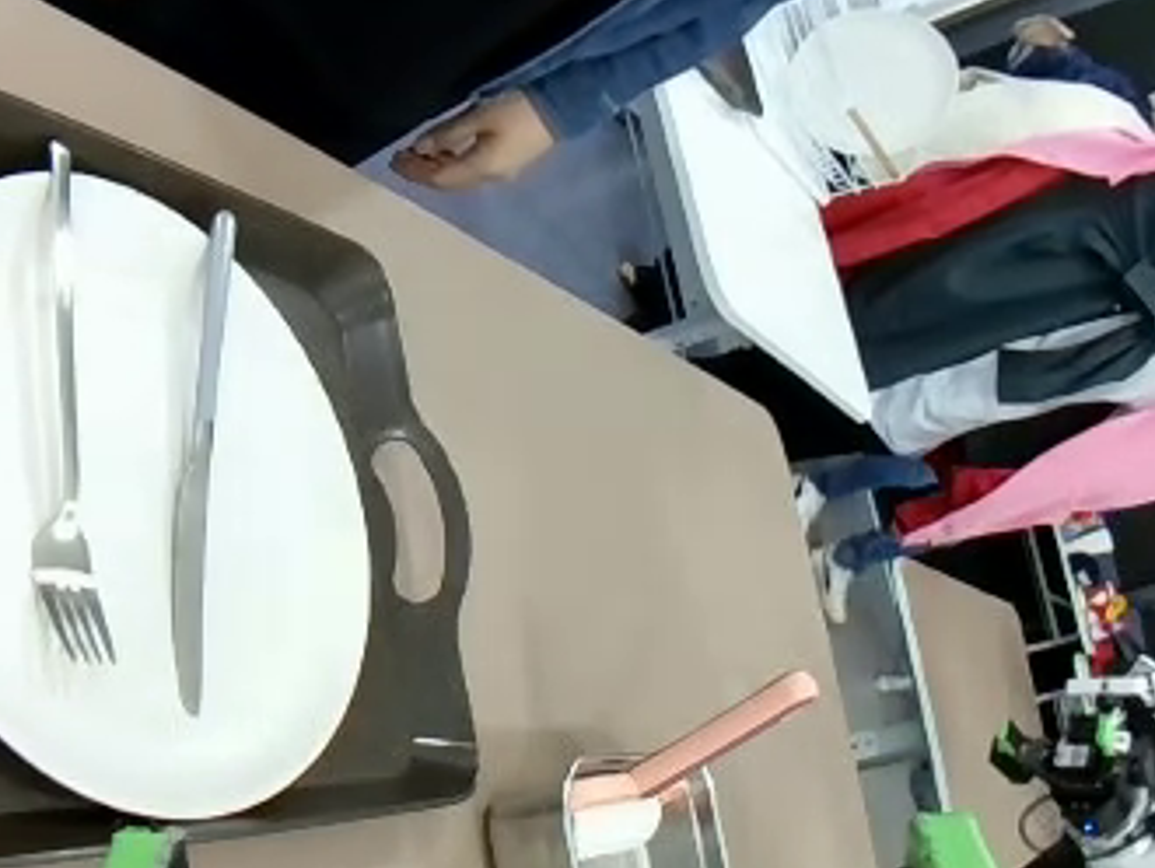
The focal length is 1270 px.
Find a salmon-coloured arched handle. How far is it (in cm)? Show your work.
Location: (785, 694)
Opposite edges: (576, 808), (817, 686)
Apparent span = sqrt((817 - 576)^2 + (808 - 686)^2) = 270 px
Real span: about 13.5 cm
Distance from the camera = focal length * real span / apparent span = 1270 * 13.5 / 270 = 63.5 cm
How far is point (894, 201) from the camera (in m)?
1.98
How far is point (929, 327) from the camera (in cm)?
194.6
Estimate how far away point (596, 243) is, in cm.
319.5
